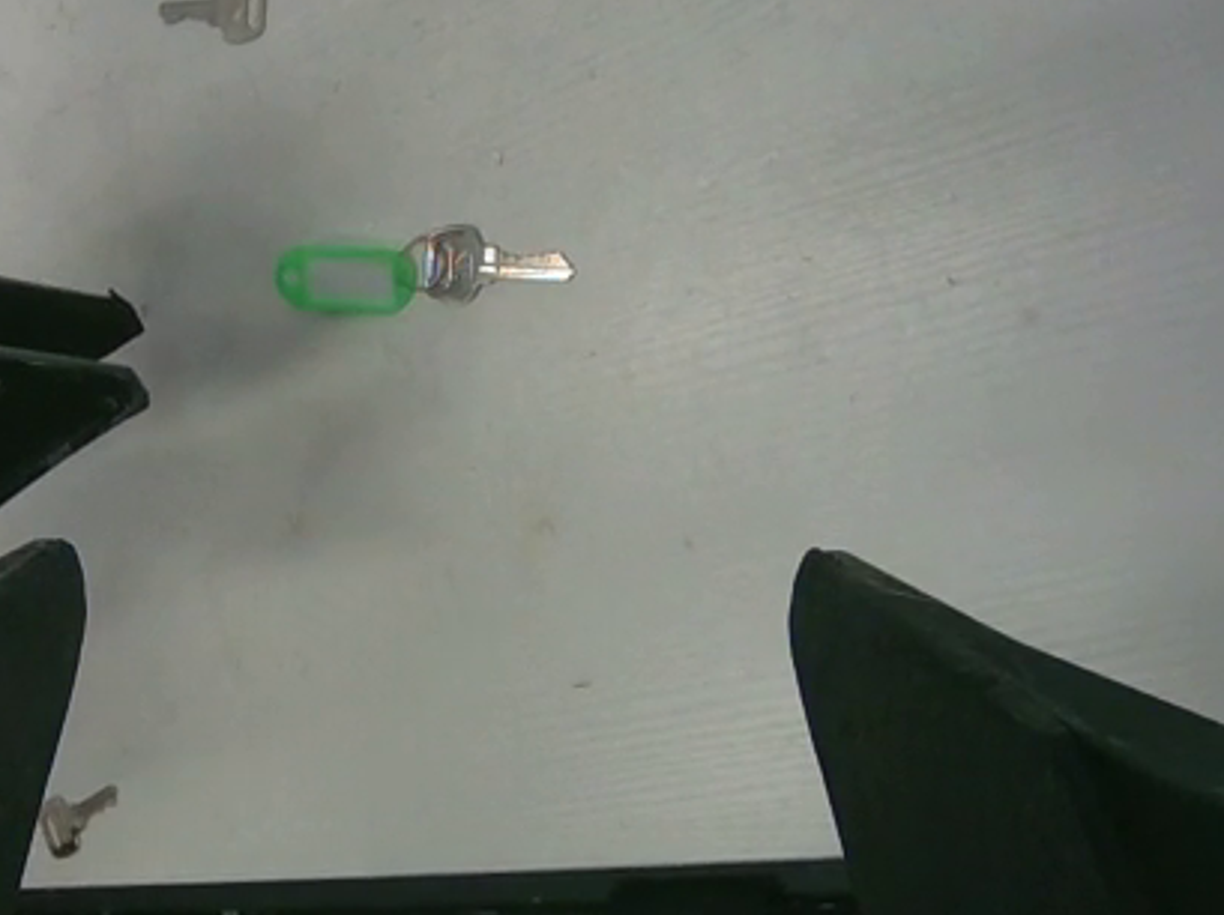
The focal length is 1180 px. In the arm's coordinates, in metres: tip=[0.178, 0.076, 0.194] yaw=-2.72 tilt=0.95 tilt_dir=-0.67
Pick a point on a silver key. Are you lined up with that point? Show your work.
Silver key: at (234, 13)
Where the gripper would land, going straight down: (847, 450)
Offset right in the image: about -0.220 m
Offset up in the image: about 0.146 m
Image right, in the arm's axes = (cos(yaw), sin(yaw)) = (cos(-2.72), sin(-2.72)) = (-0.912, -0.409)
Image up, in the arm's axes = (-sin(yaw), cos(yaw)) = (0.409, -0.912)
Move = offset right * image right + offset up * image up = -0.220 * (-0.912, -0.409) + 0.146 * (0.409, -0.912) = (0.260, -0.043) m
New position = tip + move = (0.178, 0.076) + (0.260, -0.043) = (0.438, 0.033) m
Distance to move = sqrt(0.260^2 + (-0.043)^2) = 0.264 m
Lined up (within 0.02 m)? 0.264 >= 0.02, so no
